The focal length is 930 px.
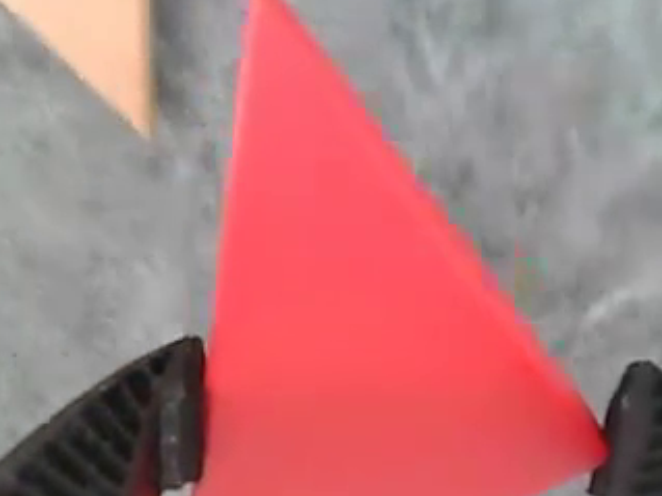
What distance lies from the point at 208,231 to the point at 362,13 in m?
0.046

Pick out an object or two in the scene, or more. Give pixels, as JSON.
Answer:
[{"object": "red triangle", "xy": [345, 328]}]

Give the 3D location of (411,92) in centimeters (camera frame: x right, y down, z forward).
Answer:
(1.3, -2.6, 15.3)

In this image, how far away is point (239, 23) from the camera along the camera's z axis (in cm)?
14.8

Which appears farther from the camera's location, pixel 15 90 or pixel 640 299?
pixel 640 299

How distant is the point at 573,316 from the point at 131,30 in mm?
94

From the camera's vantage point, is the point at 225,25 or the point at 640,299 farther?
the point at 640,299

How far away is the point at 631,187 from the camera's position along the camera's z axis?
16.2 centimetres

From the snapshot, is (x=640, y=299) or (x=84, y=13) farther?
(x=640, y=299)

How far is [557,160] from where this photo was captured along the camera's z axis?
6.26 inches

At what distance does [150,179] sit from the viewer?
159 millimetres

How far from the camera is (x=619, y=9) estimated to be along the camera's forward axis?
0.148 m

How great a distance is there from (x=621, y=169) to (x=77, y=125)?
9.2cm

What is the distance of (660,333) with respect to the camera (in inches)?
6.93

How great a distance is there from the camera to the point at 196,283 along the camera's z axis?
0.553ft

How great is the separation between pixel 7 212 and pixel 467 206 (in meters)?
0.080

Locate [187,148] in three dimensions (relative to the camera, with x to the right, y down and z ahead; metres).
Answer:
(-0.024, -0.017, 0.157)

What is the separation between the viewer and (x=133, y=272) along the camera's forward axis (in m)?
0.167
